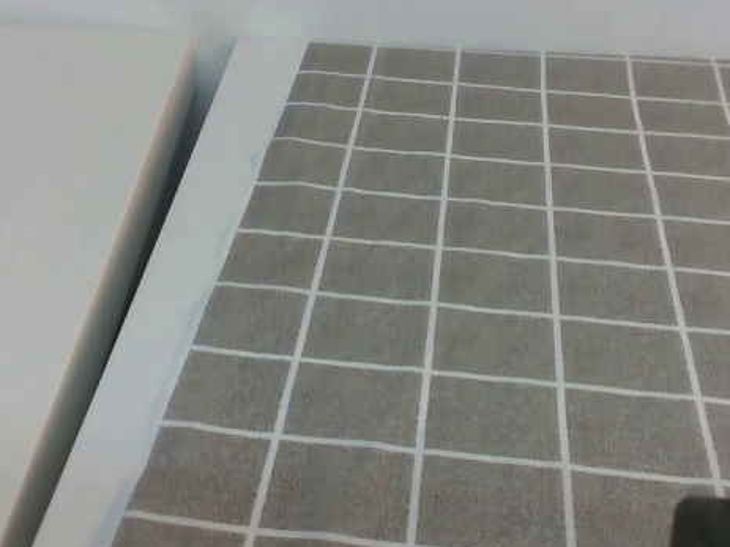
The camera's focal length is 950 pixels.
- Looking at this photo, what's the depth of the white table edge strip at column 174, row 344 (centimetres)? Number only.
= 36.8
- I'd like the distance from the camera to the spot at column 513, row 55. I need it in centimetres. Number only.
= 58.8
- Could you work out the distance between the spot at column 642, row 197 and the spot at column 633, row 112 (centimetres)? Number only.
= 8.8
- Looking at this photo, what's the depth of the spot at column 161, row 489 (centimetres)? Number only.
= 31.0
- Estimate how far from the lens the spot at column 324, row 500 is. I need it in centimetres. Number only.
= 30.8
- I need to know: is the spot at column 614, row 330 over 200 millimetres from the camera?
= yes
